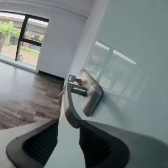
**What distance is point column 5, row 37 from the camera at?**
around 1.85 m

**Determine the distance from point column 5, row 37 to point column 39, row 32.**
around 1.30 m

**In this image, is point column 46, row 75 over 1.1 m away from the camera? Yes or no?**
yes

